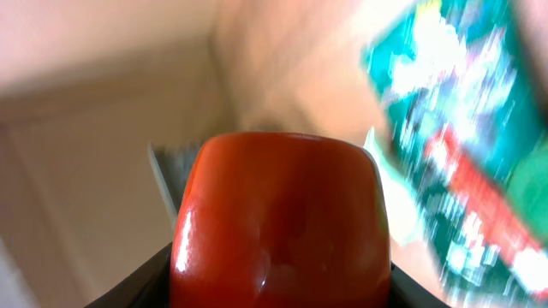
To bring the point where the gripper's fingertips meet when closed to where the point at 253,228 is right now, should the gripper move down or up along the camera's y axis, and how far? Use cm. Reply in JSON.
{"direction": "up", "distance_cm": 1.7}

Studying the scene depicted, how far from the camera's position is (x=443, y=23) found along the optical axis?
0.221 metres

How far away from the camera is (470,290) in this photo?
29.4 centimetres

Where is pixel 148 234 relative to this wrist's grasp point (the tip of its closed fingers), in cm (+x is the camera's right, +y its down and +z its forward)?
(-37.8, 21.7, 75.5)

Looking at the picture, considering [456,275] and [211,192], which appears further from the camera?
[456,275]

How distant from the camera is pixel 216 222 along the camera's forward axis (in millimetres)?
68

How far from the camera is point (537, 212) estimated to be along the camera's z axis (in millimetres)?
216

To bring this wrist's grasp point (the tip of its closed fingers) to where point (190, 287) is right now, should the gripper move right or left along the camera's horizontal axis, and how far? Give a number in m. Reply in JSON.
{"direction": "left", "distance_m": 0.019}

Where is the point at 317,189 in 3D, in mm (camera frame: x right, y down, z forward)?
(11, 9, 67)

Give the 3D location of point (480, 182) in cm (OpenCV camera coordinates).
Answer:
(18.7, 2.6, 24.5)

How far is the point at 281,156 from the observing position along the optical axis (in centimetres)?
7.0

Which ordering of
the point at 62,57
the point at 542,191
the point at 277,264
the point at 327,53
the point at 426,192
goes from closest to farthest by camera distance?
the point at 277,264 → the point at 542,191 → the point at 426,192 → the point at 327,53 → the point at 62,57

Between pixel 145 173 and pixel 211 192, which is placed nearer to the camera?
pixel 211 192

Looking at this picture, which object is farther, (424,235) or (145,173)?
(145,173)

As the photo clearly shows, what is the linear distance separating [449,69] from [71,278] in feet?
3.288

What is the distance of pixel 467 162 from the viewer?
0.249m

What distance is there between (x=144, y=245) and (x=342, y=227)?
3.020 feet

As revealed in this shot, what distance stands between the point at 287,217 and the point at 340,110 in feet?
1.270

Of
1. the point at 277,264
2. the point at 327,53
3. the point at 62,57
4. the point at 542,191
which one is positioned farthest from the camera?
the point at 62,57

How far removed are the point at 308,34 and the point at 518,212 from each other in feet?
1.115

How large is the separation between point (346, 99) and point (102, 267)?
84.1 cm

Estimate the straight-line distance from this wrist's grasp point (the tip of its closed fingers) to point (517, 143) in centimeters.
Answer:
22.6

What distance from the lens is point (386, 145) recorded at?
33.0 cm

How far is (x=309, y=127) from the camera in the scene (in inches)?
21.06

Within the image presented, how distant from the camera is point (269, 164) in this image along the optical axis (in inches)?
2.74

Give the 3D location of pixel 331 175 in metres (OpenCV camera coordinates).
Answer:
(0.015, 0.006, 0.070)

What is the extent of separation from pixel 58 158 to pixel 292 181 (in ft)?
2.992
